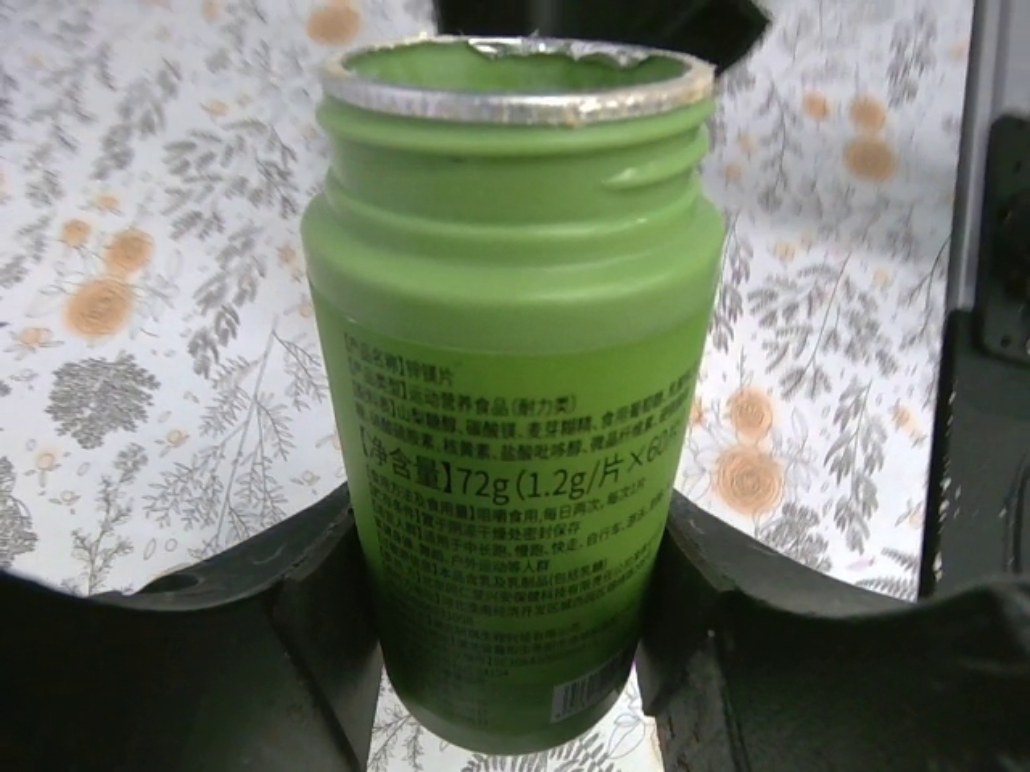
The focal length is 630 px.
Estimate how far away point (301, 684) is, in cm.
7.9
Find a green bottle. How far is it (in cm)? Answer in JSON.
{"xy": [512, 232], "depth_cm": 5.8}
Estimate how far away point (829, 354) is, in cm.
40.3
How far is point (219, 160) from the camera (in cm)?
42.2
